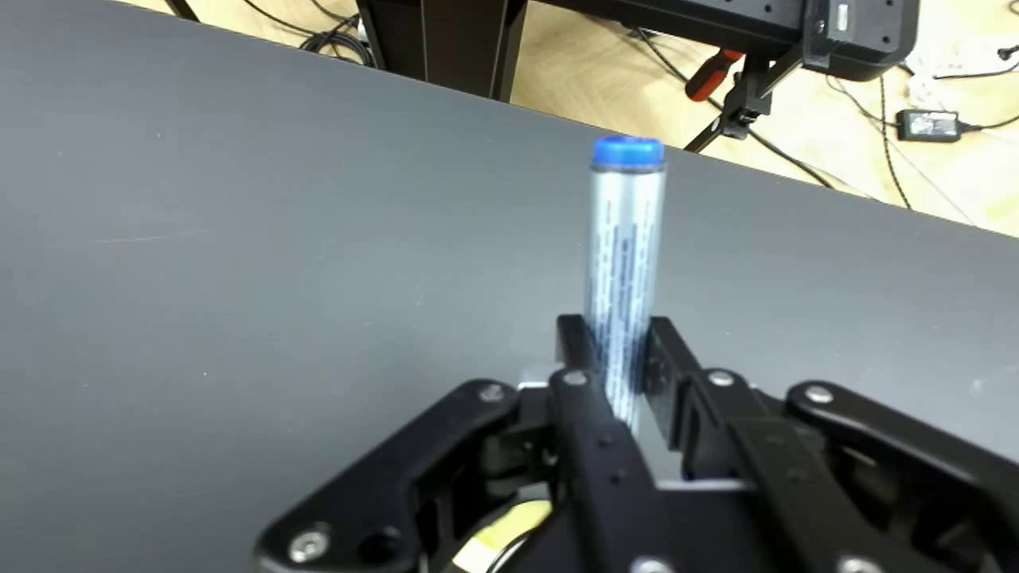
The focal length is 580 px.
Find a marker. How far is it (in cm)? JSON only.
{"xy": [627, 165], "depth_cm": 14.1}
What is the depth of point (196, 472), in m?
0.361
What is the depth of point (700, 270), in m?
0.419
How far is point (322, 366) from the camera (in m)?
0.378
